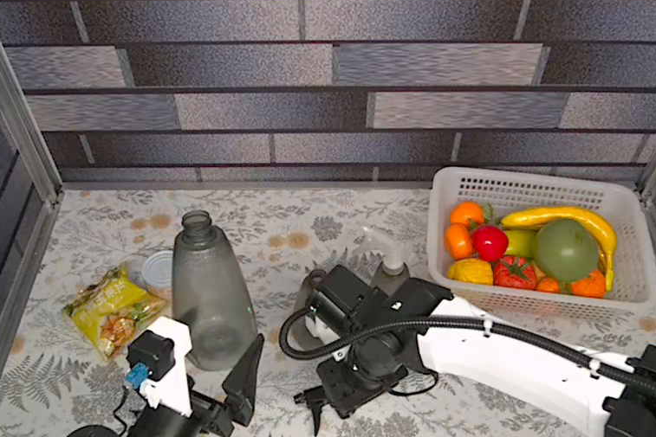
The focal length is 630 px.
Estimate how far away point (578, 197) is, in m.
1.11
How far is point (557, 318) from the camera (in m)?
1.03
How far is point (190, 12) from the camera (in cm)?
100.0
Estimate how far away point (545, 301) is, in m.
0.98
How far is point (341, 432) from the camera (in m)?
0.92
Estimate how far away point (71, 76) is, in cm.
108.2
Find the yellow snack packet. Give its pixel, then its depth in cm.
(109, 311), 100.5 cm
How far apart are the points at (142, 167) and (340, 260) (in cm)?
44.4
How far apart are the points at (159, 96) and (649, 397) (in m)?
0.91
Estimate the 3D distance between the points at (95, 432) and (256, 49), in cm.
73.1
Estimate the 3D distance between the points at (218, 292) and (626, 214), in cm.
70.7
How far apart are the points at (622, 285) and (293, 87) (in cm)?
64.9
